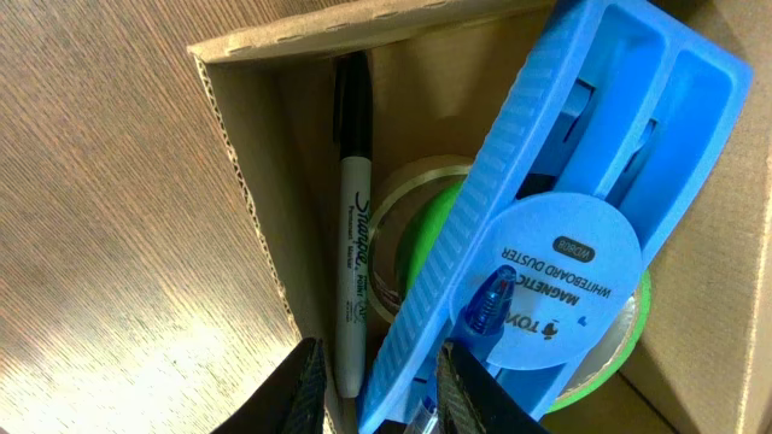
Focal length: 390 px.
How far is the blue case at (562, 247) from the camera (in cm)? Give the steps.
Real span ≈ 5.1 cm
Endpoints: (459, 194), (634, 284)
Span in pixels = √((634 - 459)² + (284 - 194)²) = 197 px
Depth = focal length · real span / span in pixels = 390 · 5.1 / 197 = 10.1 cm
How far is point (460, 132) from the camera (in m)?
0.191
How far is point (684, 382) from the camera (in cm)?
16.2
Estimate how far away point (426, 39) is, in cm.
17.5
